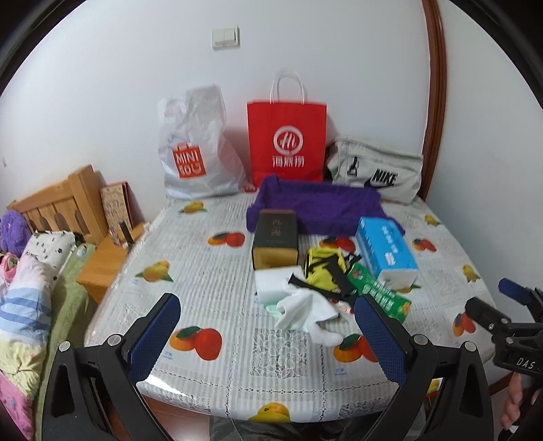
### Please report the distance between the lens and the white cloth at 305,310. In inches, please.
Close to 10.3 inches.

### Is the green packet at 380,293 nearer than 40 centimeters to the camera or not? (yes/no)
Yes.

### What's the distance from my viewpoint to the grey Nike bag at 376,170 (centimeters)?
55.9 centimeters from the camera.

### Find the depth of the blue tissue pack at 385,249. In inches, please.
Roughly 13.4 inches.

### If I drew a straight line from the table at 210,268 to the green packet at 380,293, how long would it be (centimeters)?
Looks like 30.9 centimeters.

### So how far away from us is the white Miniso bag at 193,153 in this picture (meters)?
It's about 0.488 meters away.

